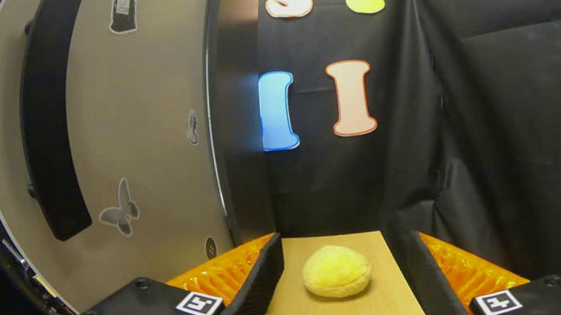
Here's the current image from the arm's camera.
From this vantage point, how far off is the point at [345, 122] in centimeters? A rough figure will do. 91cm
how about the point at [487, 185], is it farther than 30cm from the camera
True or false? true
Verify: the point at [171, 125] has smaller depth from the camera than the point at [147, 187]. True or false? false
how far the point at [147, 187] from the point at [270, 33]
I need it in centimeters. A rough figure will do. 85cm
